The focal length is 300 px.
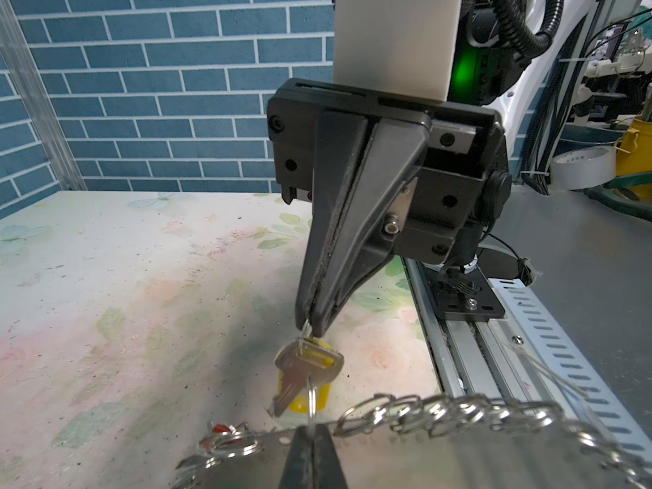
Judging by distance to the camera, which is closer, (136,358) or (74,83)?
(136,358)

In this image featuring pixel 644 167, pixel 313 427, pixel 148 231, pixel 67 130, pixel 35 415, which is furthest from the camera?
pixel 67 130

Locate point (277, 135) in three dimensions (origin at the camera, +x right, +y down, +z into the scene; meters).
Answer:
(-0.022, -0.044, 0.134)

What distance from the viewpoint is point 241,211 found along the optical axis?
545 mm

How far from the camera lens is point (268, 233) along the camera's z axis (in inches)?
18.83

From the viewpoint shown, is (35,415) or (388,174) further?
(35,415)

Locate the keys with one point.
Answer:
(300, 367)

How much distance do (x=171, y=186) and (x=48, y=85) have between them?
288mm

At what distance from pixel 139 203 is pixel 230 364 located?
1.463 feet

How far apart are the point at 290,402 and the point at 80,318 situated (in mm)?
332

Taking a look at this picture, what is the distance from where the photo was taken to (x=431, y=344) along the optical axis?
30.4cm

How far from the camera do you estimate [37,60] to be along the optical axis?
587mm

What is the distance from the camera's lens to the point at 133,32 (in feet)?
1.84

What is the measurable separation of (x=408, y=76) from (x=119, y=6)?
66.9cm

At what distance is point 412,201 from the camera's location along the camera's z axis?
0.14m

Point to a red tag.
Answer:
(219, 428)

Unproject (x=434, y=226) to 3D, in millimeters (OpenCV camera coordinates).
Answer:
(48, -7, 140)

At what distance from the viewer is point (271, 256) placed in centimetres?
42.5

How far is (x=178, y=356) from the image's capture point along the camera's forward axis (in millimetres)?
277

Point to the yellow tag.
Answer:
[317,391]
